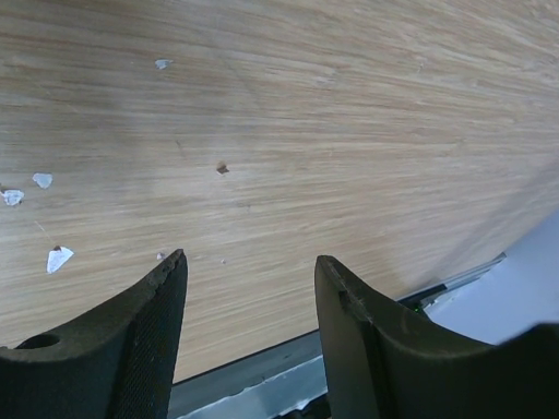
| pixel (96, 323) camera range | 8.3 centimetres. |
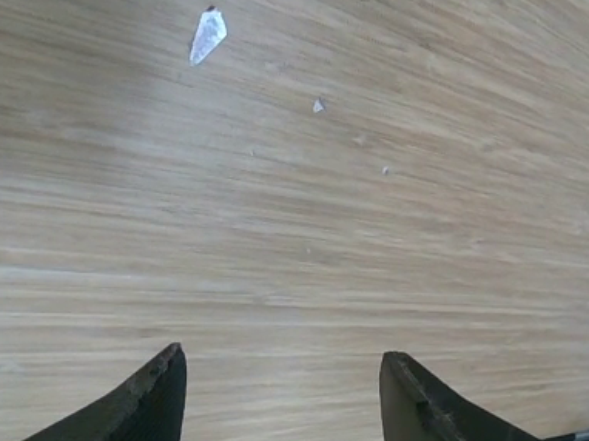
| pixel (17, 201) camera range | 17.7 centimetres. |
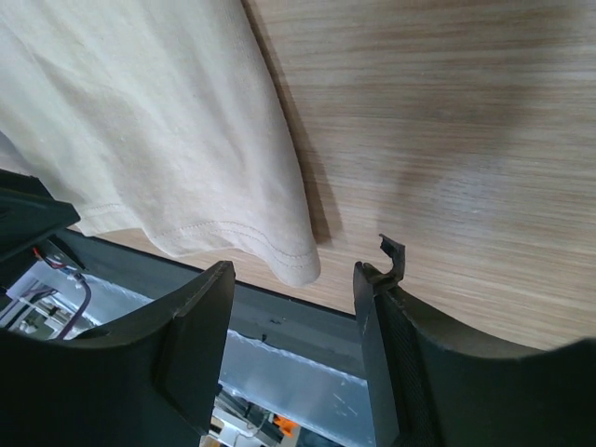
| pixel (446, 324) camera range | 8.4 centimetres. |
